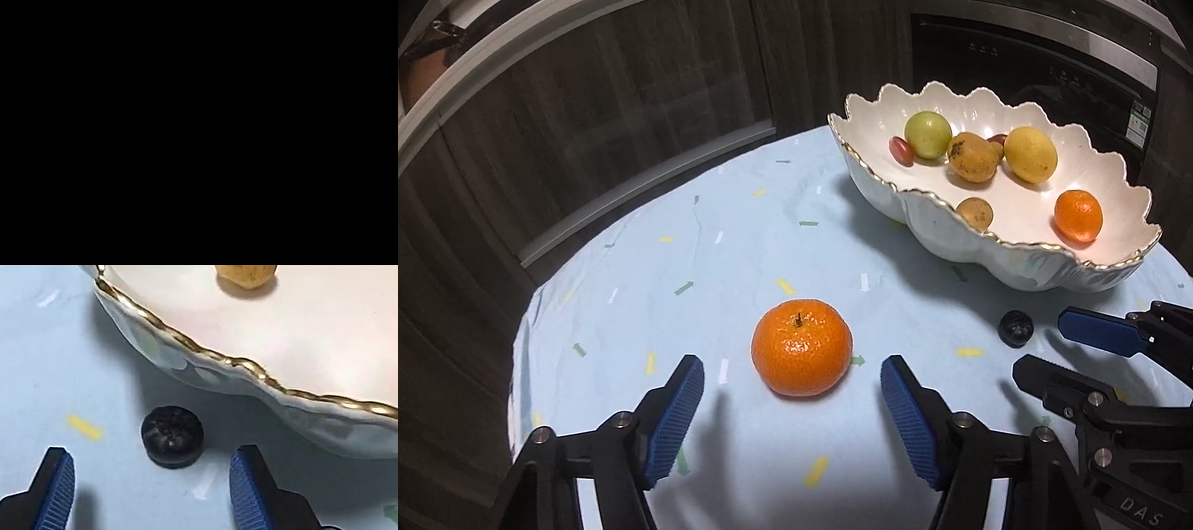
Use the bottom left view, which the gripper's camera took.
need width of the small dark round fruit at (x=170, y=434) Roughly 21 millimeters.
